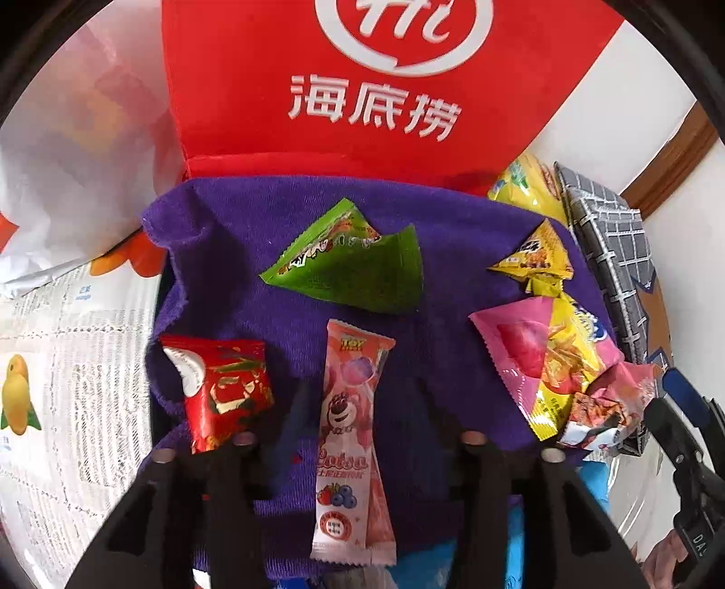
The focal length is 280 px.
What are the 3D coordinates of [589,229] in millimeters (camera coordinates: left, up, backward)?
(-236, 88, -201)

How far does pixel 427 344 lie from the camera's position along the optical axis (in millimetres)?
166

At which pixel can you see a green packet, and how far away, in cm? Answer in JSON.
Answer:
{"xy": [349, 265], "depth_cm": 12.2}

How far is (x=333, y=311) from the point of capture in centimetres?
16.1

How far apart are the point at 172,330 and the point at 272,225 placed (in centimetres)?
9.5

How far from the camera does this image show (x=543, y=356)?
5.91 inches

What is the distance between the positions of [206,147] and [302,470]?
0.187 m

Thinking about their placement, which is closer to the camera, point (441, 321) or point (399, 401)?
point (399, 401)

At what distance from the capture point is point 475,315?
0.576 ft

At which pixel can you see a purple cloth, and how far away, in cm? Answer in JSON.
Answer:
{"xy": [236, 254], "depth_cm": 15.5}

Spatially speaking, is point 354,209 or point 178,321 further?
point 354,209

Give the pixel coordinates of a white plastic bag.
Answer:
(68, 181)

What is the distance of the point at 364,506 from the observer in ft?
0.302

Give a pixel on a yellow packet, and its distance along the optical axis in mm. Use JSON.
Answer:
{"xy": [537, 256], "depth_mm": 174}

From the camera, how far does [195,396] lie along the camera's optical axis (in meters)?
0.093

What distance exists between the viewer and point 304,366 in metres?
0.145

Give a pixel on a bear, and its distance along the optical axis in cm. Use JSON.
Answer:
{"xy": [351, 446], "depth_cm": 10.7}

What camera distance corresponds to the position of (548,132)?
0.237 m

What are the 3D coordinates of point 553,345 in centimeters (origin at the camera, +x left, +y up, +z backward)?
(-12.2, -1.9, -14.2)

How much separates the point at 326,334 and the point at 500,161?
16.7 cm

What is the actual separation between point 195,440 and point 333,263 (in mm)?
97

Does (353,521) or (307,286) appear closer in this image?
(353,521)

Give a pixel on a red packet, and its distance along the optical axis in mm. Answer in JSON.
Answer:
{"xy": [222, 390], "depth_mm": 99}
